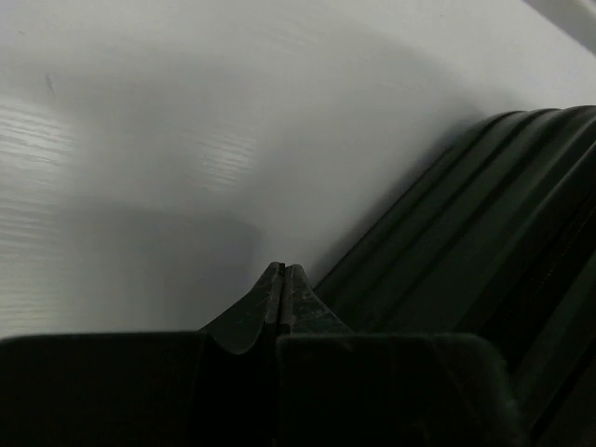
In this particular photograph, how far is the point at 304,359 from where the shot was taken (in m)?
0.032

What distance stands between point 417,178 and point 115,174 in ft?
0.554

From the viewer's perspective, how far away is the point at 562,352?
0.391 feet

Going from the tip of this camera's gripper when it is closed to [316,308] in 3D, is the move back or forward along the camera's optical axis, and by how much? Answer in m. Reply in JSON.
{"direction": "back", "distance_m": 0.056}

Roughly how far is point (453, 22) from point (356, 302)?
0.570 feet

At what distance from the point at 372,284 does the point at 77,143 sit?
14.1cm

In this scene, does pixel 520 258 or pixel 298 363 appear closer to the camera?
pixel 298 363

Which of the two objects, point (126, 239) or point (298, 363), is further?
point (126, 239)

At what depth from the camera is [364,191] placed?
0.211 m

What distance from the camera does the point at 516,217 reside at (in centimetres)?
15.1

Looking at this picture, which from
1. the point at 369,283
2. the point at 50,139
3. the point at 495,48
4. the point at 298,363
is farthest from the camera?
the point at 495,48

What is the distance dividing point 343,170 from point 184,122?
0.285ft

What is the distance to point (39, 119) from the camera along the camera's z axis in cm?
13.5

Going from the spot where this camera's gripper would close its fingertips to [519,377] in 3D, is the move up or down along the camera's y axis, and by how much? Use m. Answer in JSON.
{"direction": "down", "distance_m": 0.033}

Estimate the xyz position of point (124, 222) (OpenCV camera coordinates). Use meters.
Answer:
(-0.076, -0.003, 0.156)

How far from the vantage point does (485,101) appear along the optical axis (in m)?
0.241

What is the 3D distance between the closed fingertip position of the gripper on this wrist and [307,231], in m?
0.054

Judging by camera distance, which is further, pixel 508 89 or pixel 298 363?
pixel 508 89

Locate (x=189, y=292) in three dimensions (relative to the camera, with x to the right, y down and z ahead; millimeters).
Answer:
(-54, 31, 177)

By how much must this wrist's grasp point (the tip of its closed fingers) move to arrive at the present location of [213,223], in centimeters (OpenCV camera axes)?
(-3.6, -1.9, 2.5)

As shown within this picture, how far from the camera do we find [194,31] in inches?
5.97

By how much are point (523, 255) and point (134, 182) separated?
0.161 meters

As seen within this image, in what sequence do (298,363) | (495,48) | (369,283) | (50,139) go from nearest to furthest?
1. (298,363)
2. (50,139)
3. (369,283)
4. (495,48)

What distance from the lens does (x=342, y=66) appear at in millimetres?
186

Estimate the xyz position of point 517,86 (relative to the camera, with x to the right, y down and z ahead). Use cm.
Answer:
(15.1, -9.9, 25.1)

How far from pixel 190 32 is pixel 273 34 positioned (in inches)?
1.48

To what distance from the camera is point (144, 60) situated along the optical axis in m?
0.146
